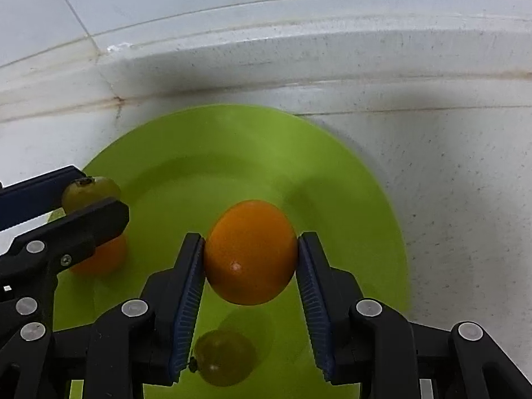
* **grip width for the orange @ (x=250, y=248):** 2.9 cm
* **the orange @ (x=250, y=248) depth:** 10.2 cm
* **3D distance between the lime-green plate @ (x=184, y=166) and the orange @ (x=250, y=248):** 11.8 cm
